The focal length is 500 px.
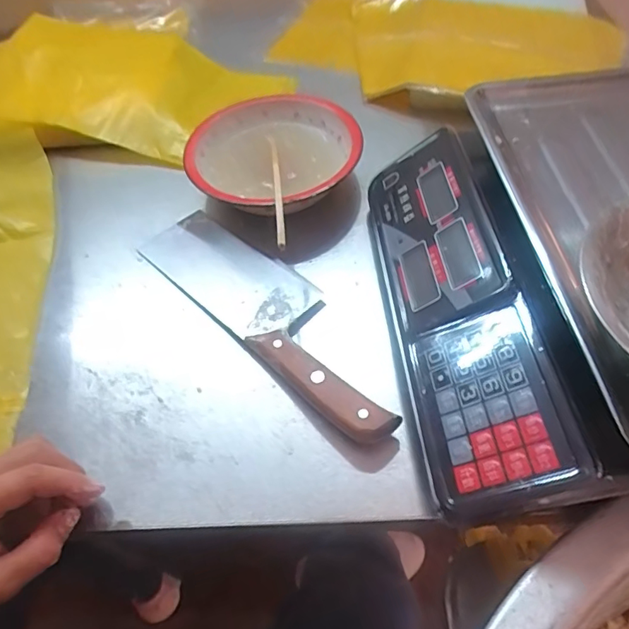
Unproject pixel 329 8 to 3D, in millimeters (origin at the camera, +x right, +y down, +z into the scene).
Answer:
(21, -430, 705)

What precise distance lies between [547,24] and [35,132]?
605 mm

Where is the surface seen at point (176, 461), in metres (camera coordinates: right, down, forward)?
(-0.102, 0.109, 0.372)

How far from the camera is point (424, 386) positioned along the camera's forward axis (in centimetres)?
35.3

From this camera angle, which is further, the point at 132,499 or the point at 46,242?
the point at 46,242

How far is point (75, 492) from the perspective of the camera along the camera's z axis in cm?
31.9

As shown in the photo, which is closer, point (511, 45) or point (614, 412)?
point (614, 412)

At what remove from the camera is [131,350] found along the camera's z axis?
47.4cm

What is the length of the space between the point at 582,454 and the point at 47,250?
0.482m

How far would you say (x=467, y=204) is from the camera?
1.286ft

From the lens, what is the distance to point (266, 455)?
1.204 feet

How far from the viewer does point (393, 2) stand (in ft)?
2.257

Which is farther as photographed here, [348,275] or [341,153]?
[341,153]

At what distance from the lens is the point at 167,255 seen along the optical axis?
488mm

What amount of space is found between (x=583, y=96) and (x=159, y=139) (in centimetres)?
42.0

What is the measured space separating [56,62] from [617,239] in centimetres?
57.6

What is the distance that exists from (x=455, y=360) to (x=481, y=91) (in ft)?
0.768

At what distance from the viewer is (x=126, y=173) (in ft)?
1.867

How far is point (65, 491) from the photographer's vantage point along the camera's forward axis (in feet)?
1.044

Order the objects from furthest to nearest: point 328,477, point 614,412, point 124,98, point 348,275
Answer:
point 124,98
point 348,275
point 328,477
point 614,412

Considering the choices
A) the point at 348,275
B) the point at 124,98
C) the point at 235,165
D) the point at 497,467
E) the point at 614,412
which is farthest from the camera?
the point at 124,98

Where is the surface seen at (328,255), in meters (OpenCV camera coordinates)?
(0.014, -0.057, 0.481)

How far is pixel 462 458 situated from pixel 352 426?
0.077m
